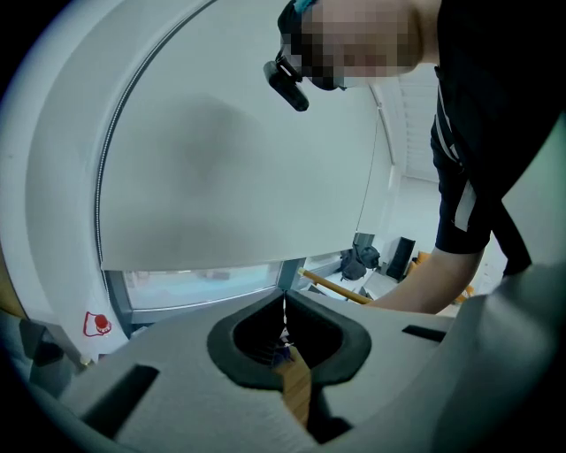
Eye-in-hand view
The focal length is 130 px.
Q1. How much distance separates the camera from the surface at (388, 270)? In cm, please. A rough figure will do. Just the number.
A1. 246

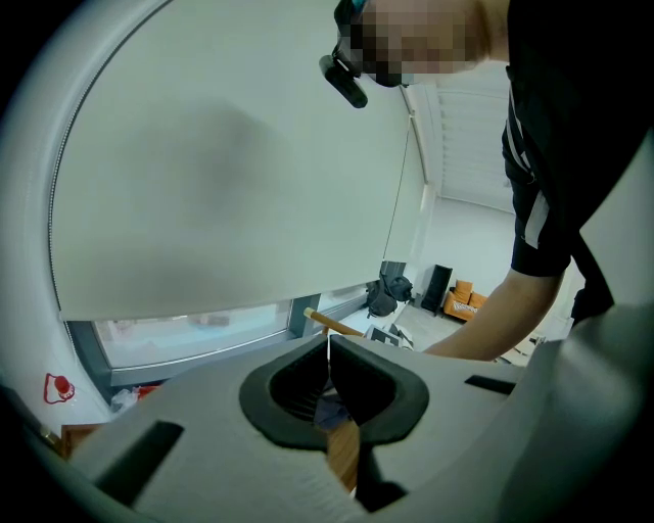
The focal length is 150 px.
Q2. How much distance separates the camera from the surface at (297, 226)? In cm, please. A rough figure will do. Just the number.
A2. 50

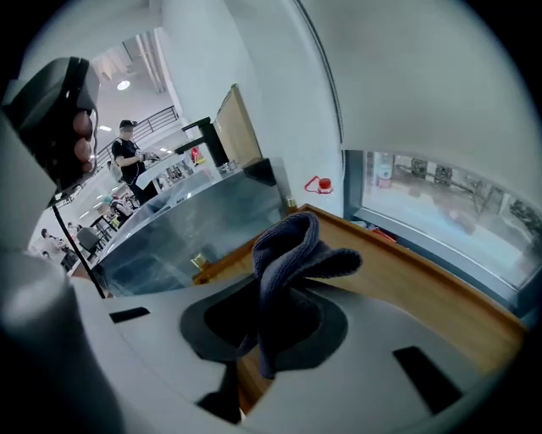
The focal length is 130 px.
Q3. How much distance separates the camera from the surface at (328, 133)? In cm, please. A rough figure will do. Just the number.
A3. 31

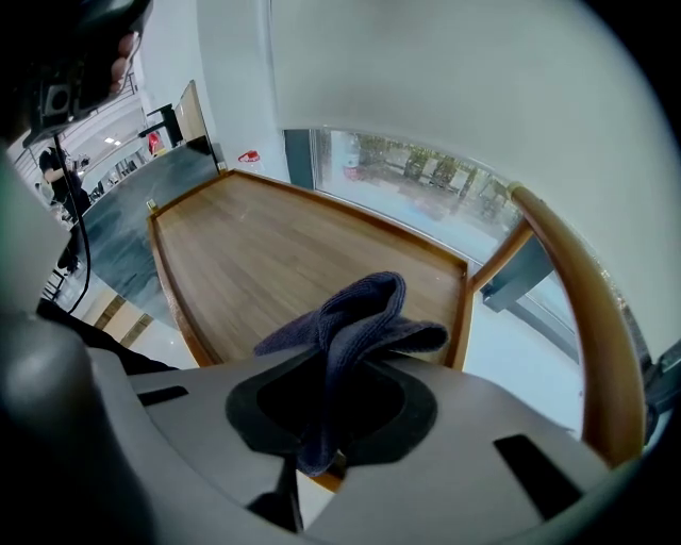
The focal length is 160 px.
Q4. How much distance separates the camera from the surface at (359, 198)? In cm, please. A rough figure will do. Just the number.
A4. 71

